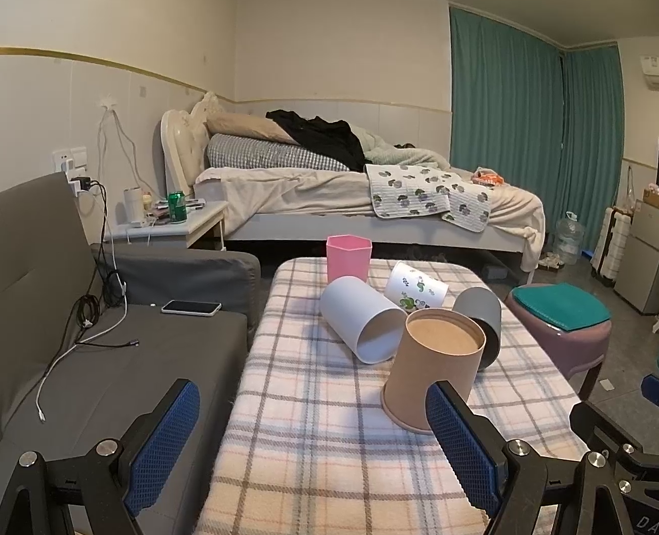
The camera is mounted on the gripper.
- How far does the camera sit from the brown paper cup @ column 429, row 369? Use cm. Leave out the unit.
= 23
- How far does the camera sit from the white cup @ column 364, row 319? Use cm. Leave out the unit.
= 31
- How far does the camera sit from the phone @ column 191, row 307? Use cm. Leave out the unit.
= 80
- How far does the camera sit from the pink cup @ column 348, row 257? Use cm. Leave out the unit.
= 42
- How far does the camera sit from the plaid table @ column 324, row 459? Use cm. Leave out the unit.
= 22
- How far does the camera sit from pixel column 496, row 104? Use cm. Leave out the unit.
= 267
